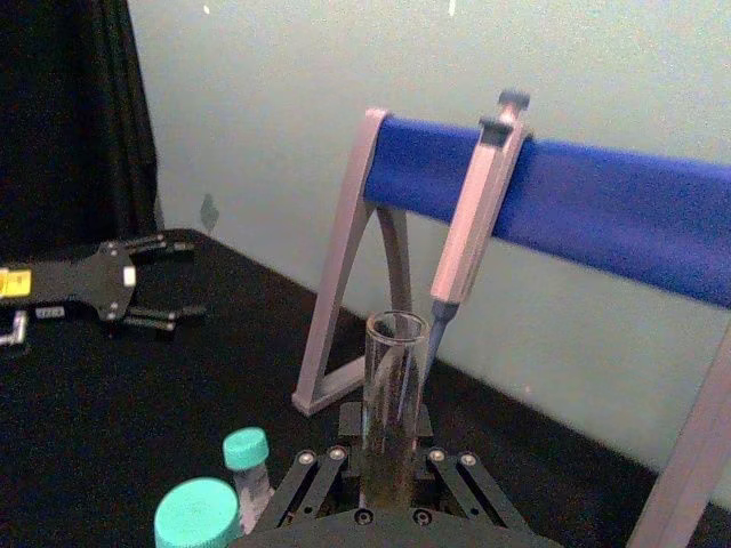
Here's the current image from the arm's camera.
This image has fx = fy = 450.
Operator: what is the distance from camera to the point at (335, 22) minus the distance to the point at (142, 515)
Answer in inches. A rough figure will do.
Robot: approximately 8 inches
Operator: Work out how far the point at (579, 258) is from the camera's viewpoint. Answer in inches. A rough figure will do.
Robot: approximately 11 inches
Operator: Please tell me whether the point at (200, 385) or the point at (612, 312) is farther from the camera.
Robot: the point at (200, 385)
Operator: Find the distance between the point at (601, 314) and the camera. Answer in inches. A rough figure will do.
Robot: approximately 15 inches
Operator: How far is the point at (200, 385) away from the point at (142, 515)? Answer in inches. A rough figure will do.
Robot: approximately 6 inches
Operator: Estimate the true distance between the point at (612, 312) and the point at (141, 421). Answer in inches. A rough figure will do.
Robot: approximately 17 inches
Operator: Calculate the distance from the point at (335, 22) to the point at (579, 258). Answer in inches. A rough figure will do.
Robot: approximately 16 inches
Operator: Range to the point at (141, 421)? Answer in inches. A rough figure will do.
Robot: approximately 16 inches
